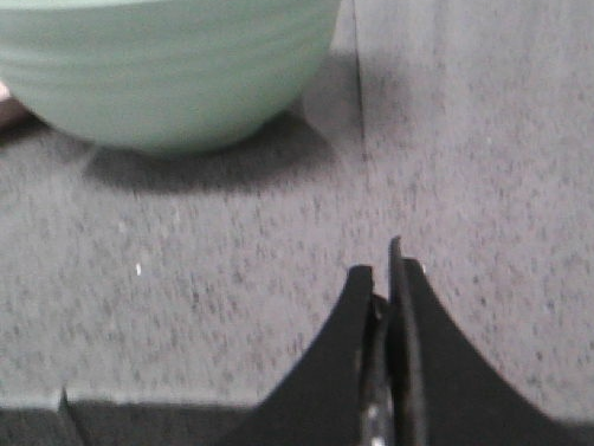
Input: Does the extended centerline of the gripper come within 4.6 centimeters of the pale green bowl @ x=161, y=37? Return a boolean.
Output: False
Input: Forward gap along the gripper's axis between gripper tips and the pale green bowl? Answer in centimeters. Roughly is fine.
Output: 13 centimeters.
